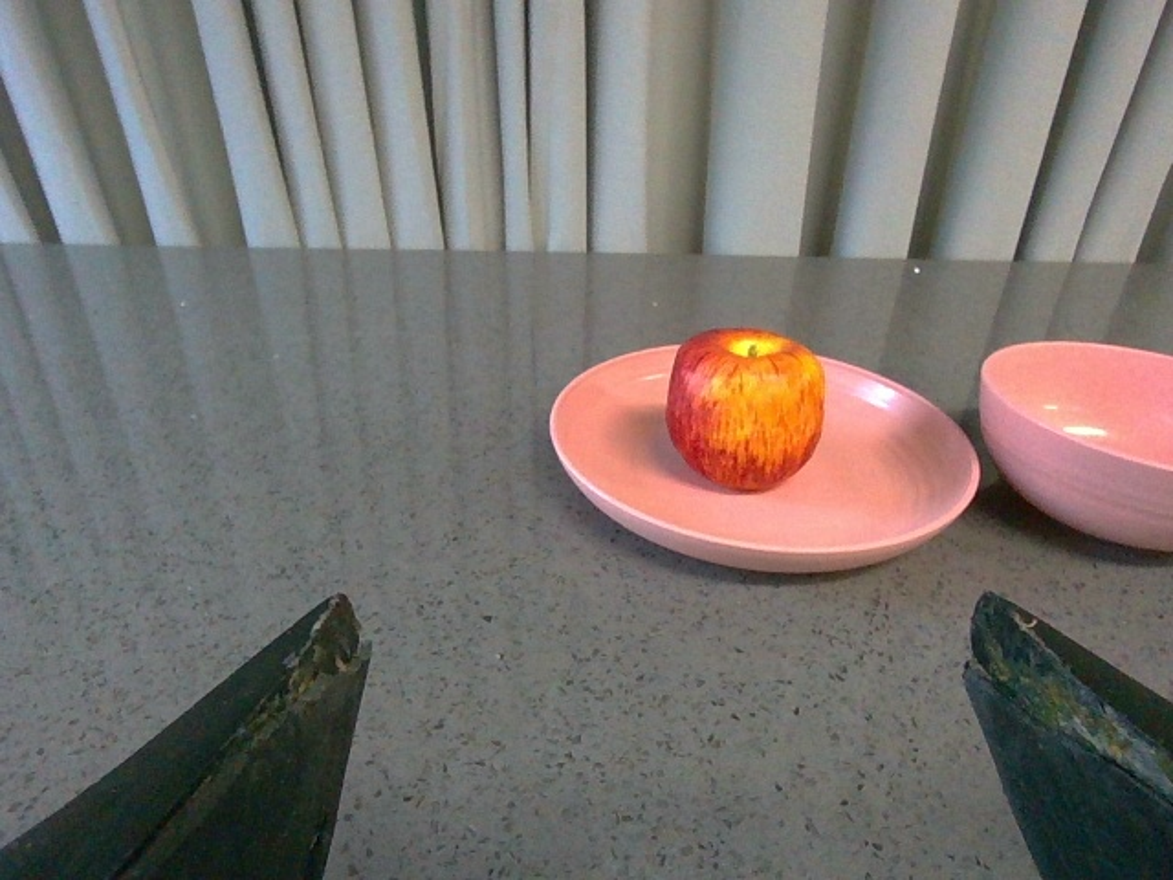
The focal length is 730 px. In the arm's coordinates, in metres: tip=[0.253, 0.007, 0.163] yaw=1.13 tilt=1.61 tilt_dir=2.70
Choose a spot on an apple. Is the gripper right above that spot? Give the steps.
Apple: at (745, 409)
Spot straight below the gripper: below the picture
Offset right in the picture ≈ 0.059 m
Offset up in the picture ≈ 0.193 m
Picture right, in the arm's axes = (cos(yaw), sin(yaw)) = (cos(1.13), sin(1.13)) = (0.427, 0.904)
Picture up, in the arm's axes = (-sin(yaw), cos(yaw)) = (-0.904, 0.427)
Move = offset right * picture right + offset up * picture up = 0.059 * (0.427, 0.904) + 0.193 * (-0.904, 0.427) = (-0.149, 0.136) m
Target = tip + move = (0.253, 0.007) + (-0.149, 0.136) = (0.104, 0.143) m
Length of the move = sqrt((-0.149)^2 + 0.136^2) = 0.202 m
Lined up (within 0.02 m)? 0.202 >= 0.02, so no
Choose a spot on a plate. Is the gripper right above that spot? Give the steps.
Plate: at (880, 505)
Spot straight below the gripper: below the picture
Offset right in the picture ≈ 0.128 m
Offset up in the picture ≈ 0.199 m
Picture right, in the arm's axes = (cos(yaw), sin(yaw)) = (cos(1.13), sin(1.13)) = (0.427, 0.904)
Picture up, in the arm's axes = (-sin(yaw), cos(yaw)) = (-0.904, 0.427)
Move = offset right * picture right + offset up * picture up = 0.128 * (0.427, 0.904) + 0.199 * (-0.904, 0.427) = (-0.125, 0.201) m
Target = tip + move = (0.253, 0.007) + (-0.125, 0.201) = (0.128, 0.208) m
Length of the move = sqrt((-0.125)^2 + 0.201^2) = 0.237 m
Lined up (within 0.02 m)? 0.237 >= 0.02, so no
